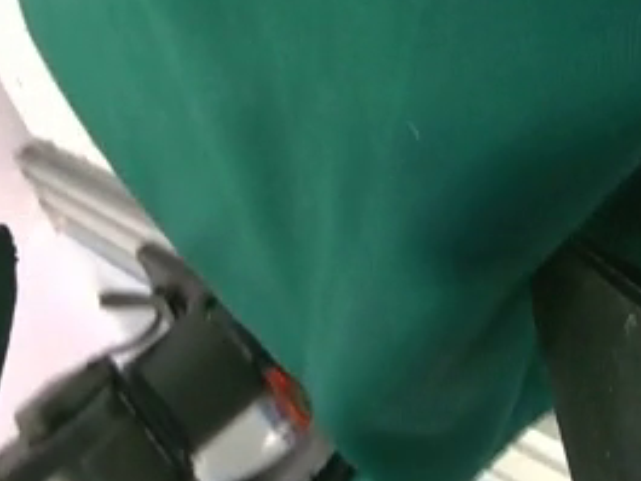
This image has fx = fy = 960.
- What is the true 3D distance from the surface at <238, 47> to the surface at <197, 313>? Use centimetres. Reply in plain English.
- That's roughly 34.9 centimetres.
- Determine whether the surface at <559, 264> is positioned farther from the camera than the surface at <238, 47>. (Y/N)
- N
- Is the surface at <605, 354> located more distant from the camera compared to the surface at <359, 329>? (Y/N)
- N
- Depth reading at the surface at <424, 371>? Use centimetres. Reply in plain English.
- Approximately 14.7 centimetres.
- How far away does the surface at <197, 313> sit from the point where this was shot? Use centimetres. Reply in plain English.
- Estimated at 51.1 centimetres.
- What depth would a depth sensor at the camera report for the surface at <547, 303>? Use centimetres. Reply in plain English.
- Maybe 14.7 centimetres.
